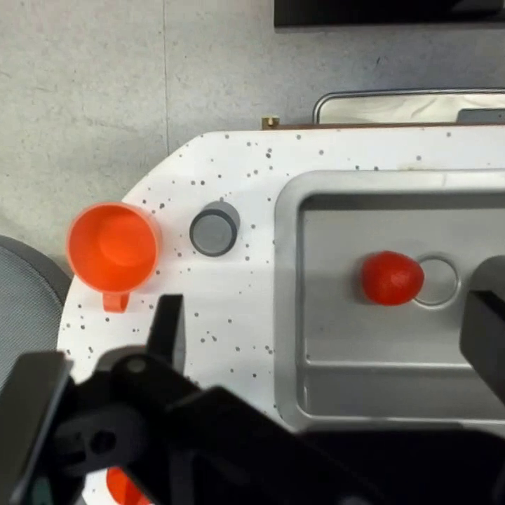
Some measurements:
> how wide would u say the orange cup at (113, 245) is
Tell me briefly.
To fit around the orange cup at (113, 245), the fingers should spread 0.059m.
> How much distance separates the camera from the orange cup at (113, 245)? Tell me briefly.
The distance between the lens and the orange cup at (113, 245) is 0.348m.
